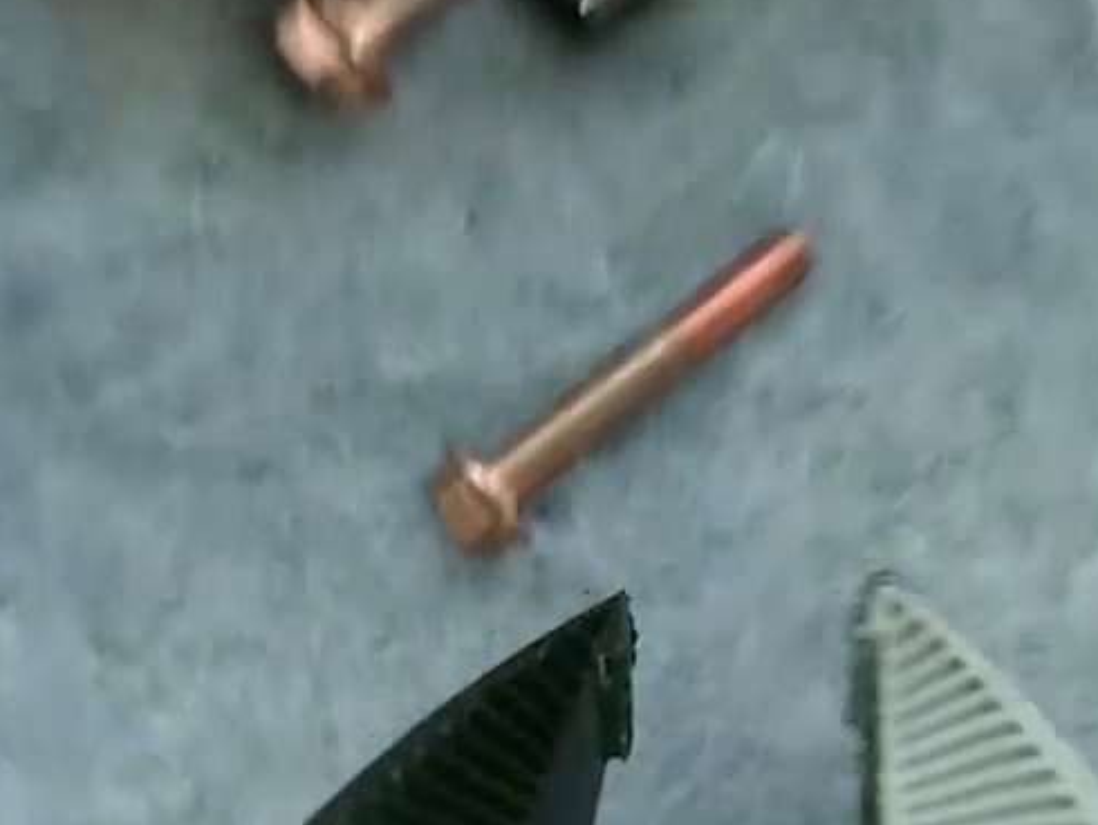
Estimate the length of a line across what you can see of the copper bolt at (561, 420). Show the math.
Actual span ≈ 7.5 cm
Edges: (444, 525), (772, 233)
Span in the image = sqrt((772 - 444)^2 + (525 - 233)^2) = 439 px
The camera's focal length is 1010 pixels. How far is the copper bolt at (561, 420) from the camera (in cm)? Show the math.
Distance = focal length * actual span / span in the image = 1010 * 7.5 / 439 = 17.3 cm
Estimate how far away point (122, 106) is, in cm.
15.6
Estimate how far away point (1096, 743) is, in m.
0.199
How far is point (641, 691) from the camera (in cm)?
17.9
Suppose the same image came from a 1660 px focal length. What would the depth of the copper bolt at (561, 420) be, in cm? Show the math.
Distance = focal length * actual span / span in the image = 1660 * 7.5 / 439 = 28.4 cm
